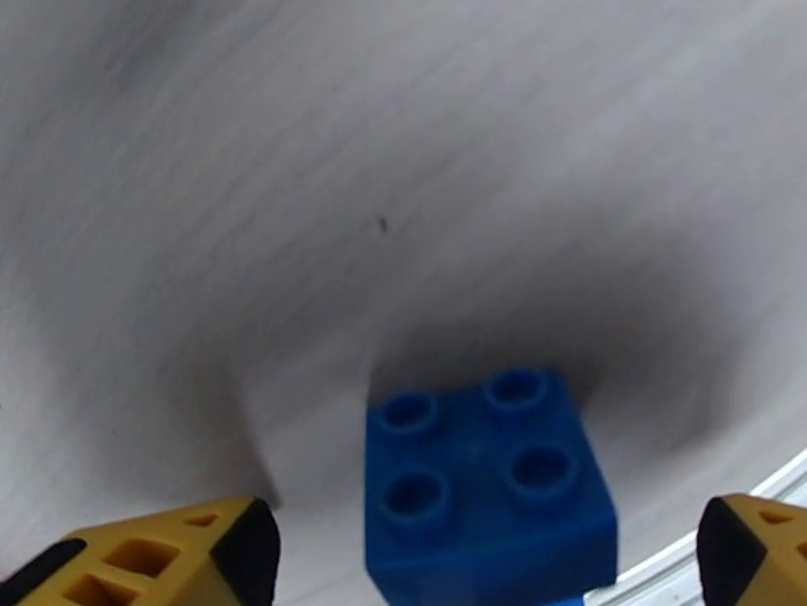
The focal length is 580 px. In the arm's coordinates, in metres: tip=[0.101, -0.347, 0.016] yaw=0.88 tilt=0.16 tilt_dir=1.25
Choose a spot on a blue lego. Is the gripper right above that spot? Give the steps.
Blue lego: at (490, 501)
Where the gripper would land: (473, 500)
Gap right in the picture ~ -0.003 m
Gap up in the picture ~ 0.029 m
Picture right, in the arm's axes = (cos(yaw), sin(yaw)) = (cos(0.88), sin(0.88)) = (0.637, 0.771)
Picture up, in the arm's axes = (-sin(yaw), cos(yaw)) = (-0.771, 0.637)
Move = gap right * picture right + gap up * picture up = -0.003 * (0.637, 0.771) + 0.029 * (-0.771, 0.637) = (-0.024, 0.016) m
Target = tip + move = (0.101, -0.347) + (-0.024, 0.016) = (0.077, -0.331) m
Length of the move = sqrt((-0.024)**2 + 0.016**2) = 0.029 m
Lined up (within 0.02 m)? 0.029 >= 0.02, so no
